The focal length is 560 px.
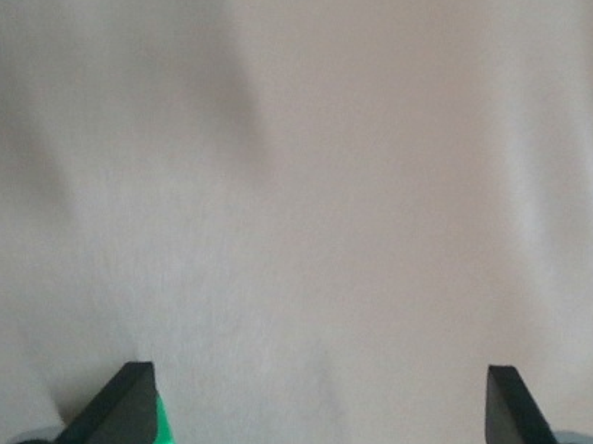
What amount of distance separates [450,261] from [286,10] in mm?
158

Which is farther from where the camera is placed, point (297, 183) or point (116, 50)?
point (297, 183)

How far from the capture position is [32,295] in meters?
0.231

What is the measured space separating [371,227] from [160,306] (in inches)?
4.16

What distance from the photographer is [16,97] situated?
0.691 ft

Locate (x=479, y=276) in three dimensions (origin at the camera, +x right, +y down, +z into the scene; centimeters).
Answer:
(10.4, 3.1, 31.4)

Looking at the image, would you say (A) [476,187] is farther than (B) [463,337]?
No

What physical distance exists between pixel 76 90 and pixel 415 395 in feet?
0.757

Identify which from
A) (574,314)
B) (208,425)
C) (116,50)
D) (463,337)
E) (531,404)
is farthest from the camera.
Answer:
(574,314)

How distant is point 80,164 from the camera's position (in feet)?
0.735

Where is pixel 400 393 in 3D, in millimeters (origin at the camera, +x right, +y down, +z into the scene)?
(58, 95, 312)

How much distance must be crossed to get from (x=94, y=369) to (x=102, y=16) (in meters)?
0.143

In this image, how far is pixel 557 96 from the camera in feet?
0.993

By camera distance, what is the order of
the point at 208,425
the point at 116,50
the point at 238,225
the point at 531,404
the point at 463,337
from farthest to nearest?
the point at 463,337 > the point at 208,425 > the point at 238,225 > the point at 116,50 > the point at 531,404

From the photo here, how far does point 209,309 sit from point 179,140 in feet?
0.256

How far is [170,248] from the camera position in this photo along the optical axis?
246mm

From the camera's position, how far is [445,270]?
304 mm

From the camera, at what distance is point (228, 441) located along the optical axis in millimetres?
280

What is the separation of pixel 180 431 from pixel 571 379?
10.04 inches

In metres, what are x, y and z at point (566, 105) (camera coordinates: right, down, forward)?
(0.156, -0.067, 0.307)

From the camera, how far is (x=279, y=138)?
0.250 m

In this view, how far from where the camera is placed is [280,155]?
25.3cm
